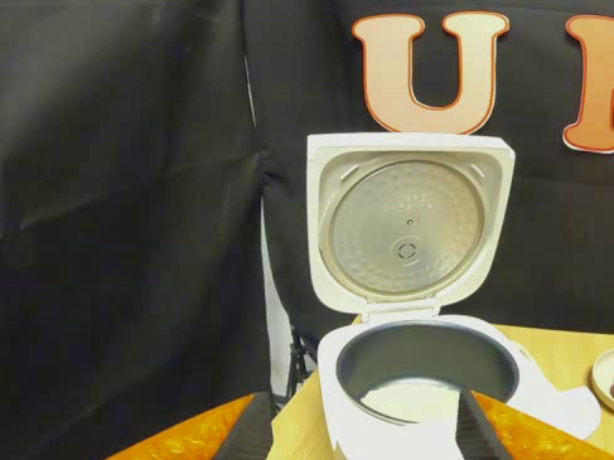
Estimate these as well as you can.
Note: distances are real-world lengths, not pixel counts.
spatial distance pixel (272,372) to pixel (540,179):
1034 millimeters
nearer to lens (pixel (504,422) / pixel (207,393)):
pixel (504,422)
pixel (272,372) distance from viewpoint:
1252 millimeters
